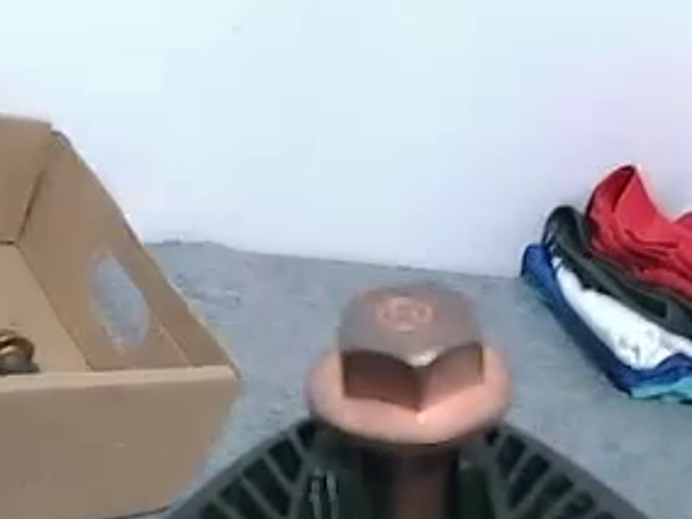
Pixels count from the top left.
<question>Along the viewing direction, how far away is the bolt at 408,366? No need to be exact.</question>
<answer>That's 5 inches.</answer>
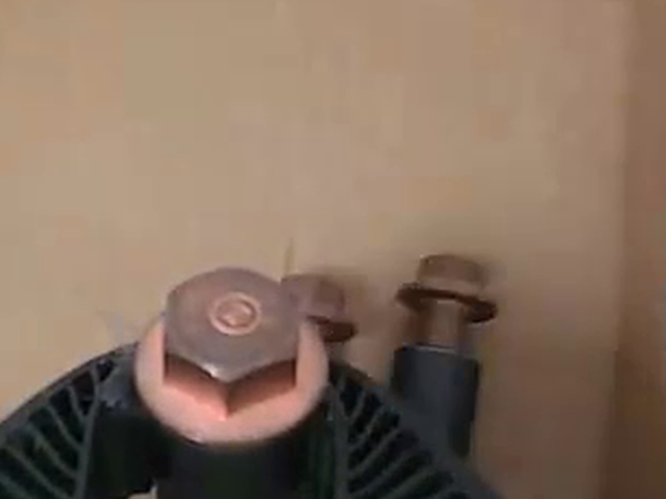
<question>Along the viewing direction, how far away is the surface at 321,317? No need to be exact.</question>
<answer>That's 8 inches.</answer>
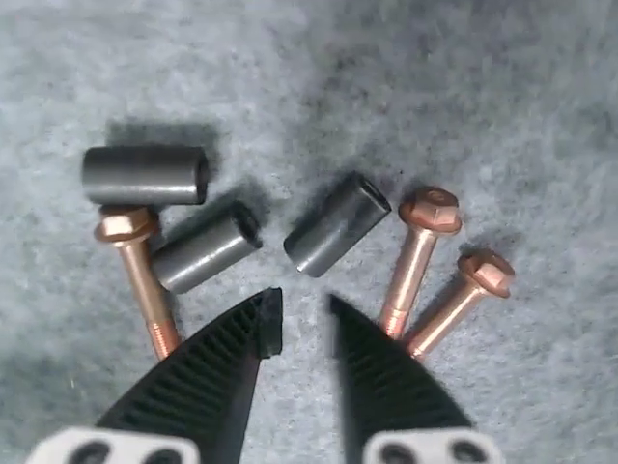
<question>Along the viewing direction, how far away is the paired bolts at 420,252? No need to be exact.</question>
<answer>That's 6 inches.</answer>
